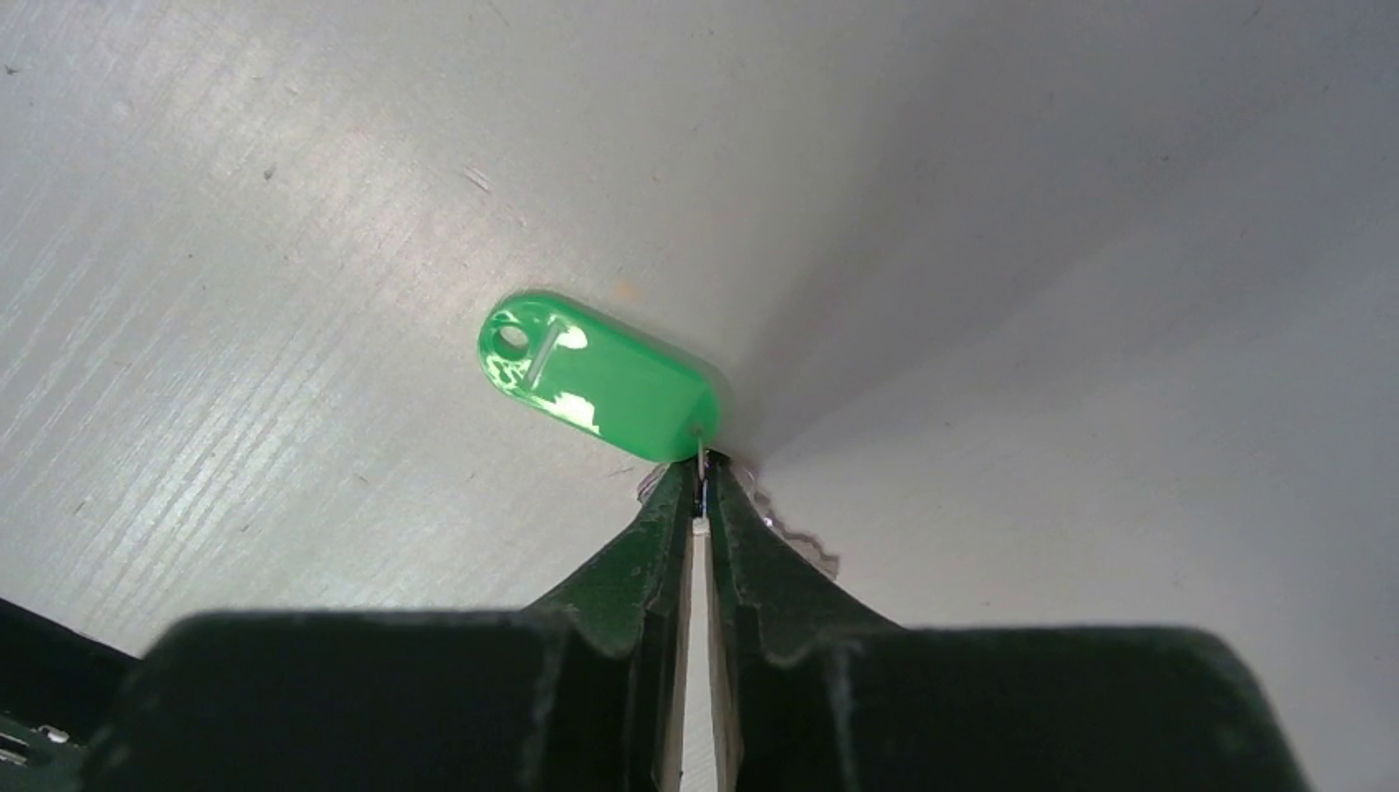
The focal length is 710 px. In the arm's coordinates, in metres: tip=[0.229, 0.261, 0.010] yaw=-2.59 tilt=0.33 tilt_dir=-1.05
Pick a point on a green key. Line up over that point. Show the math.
Green key: at (566, 362)
Spot straight below the gripper: (696, 466)
Gap right in the picture ≈ -0.025 m
Gap up in the picture ≈ 0.027 m
Picture right, in the arm's axes = (cos(yaw), sin(yaw)) = (cos(-2.59), sin(-2.59)) = (-0.852, -0.524)
Picture up, in the arm's axes = (-sin(yaw), cos(yaw)) = (0.524, -0.852)
Move = gap right × picture right + gap up × picture up = -0.025 × (-0.852, -0.524) + 0.027 × (0.524, -0.852) = (0.035, -0.010) m
Target = tip + move = (0.229, 0.261) + (0.035, -0.010) = (0.264, 0.251) m
Distance to move = √(0.035² + (-0.010)²) = 0.036 m
Lined up to begin with (within 0.02 m)? 0.036 ≥ 0.02, so no
